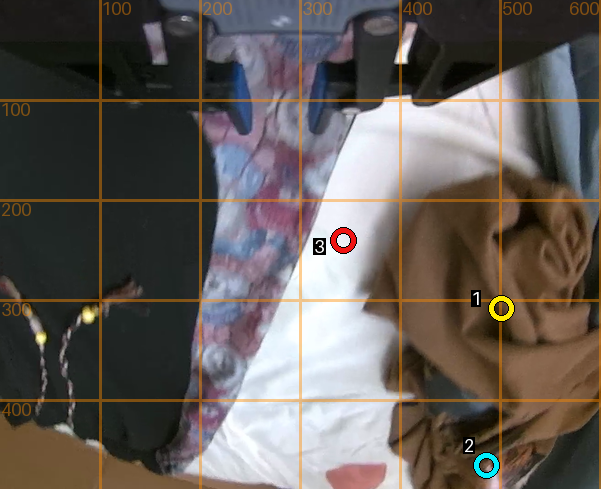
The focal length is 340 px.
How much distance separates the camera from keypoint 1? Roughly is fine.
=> 0.17 meters.
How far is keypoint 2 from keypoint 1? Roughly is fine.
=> 0.15 meters.
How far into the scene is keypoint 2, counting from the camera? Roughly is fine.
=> 0.20 meters.
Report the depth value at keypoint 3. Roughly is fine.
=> 0.23 meters.
